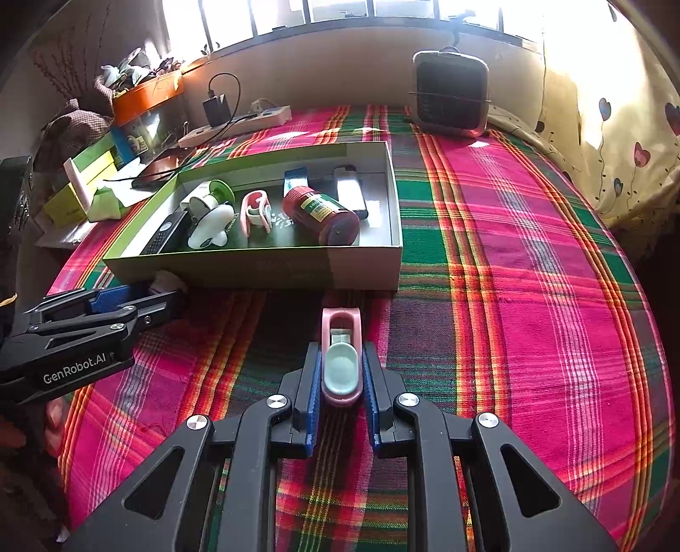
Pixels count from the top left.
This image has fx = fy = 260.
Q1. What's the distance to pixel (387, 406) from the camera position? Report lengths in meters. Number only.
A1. 0.074

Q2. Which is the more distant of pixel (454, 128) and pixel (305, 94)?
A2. pixel (305, 94)

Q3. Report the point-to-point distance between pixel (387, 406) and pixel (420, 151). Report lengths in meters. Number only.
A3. 0.302

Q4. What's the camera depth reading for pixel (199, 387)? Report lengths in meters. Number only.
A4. 0.125

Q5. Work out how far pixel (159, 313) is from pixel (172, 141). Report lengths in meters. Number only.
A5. 0.692

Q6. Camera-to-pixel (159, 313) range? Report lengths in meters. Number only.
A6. 0.125

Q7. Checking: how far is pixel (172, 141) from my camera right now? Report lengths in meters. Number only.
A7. 0.541

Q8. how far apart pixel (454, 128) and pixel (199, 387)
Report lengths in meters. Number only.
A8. 0.424

